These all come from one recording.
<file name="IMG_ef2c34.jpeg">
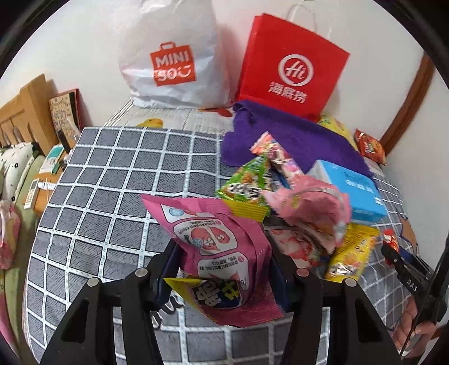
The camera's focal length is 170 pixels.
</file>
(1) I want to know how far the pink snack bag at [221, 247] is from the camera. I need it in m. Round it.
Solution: 0.08 meters
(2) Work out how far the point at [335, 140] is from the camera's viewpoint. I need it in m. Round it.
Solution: 0.40 meters
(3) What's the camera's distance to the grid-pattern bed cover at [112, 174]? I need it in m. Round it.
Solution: 0.21 meters
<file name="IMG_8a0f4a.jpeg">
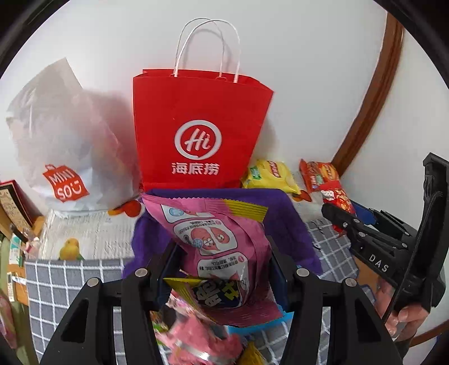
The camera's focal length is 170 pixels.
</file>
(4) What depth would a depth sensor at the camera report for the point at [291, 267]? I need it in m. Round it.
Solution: 0.08 meters
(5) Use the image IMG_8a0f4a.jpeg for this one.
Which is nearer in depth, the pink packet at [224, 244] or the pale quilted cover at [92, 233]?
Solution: The pink packet
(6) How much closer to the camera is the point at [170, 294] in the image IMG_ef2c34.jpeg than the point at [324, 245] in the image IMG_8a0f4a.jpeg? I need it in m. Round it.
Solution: 0.29 meters
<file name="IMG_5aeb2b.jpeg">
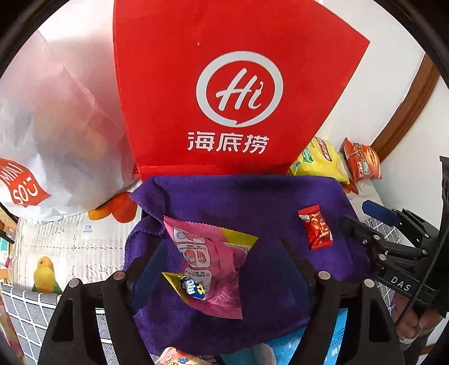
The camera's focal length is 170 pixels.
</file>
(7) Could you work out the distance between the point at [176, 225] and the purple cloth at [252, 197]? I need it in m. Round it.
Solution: 0.14 meters
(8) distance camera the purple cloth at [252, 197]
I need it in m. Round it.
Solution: 0.25 meters
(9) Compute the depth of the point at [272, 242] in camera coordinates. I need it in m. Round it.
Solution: 0.22 meters
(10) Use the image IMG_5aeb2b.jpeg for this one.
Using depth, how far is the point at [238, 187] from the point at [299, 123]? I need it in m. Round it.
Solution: 0.12 meters
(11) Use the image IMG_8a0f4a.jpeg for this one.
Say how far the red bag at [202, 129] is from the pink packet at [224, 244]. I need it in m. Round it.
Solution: 0.25 meters
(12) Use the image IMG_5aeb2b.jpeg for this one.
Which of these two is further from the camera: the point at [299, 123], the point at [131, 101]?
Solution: The point at [299, 123]
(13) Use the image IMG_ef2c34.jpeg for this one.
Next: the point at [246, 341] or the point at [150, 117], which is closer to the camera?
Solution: The point at [246, 341]
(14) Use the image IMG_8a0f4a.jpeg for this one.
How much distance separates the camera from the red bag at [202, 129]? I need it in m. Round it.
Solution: 0.28 meters
